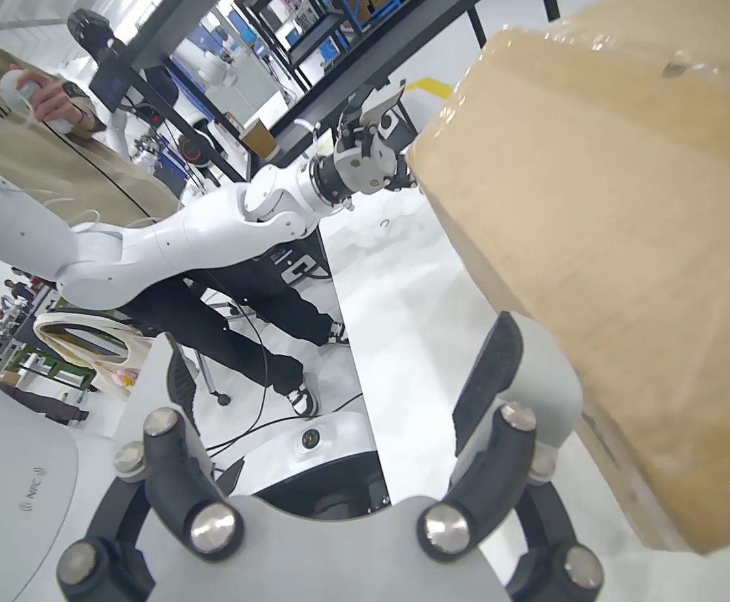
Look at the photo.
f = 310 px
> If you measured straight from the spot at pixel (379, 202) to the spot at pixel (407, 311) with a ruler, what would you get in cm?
25.2 cm
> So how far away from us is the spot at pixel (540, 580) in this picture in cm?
6.4 cm
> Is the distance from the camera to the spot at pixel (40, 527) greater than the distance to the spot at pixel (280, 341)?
nope
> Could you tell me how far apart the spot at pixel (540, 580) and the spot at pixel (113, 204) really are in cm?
89.5 cm
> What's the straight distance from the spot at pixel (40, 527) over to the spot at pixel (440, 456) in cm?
35.5 cm
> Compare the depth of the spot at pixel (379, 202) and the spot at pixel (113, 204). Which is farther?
the spot at pixel (113, 204)
